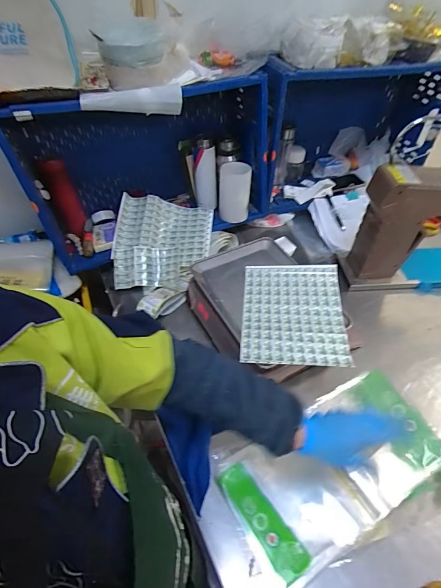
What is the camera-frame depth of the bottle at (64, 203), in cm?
92.5
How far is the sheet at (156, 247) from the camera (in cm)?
95.1
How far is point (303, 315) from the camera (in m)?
0.72
